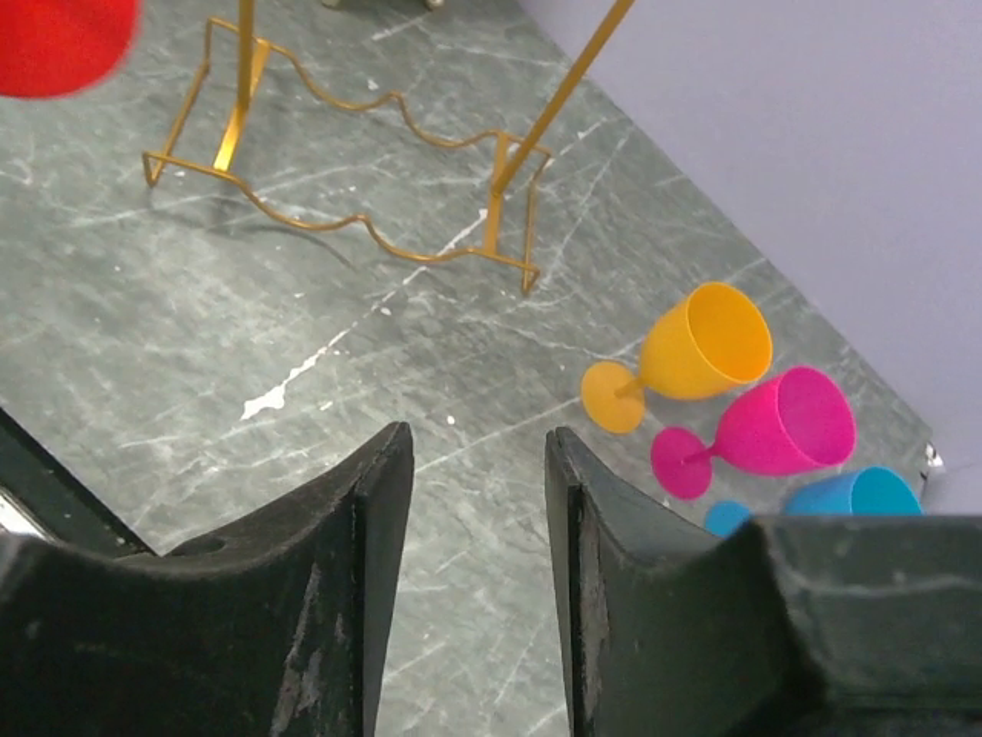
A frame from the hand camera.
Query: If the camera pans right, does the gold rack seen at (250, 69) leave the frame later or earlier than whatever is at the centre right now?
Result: Earlier
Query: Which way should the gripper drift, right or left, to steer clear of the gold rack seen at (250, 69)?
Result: Right
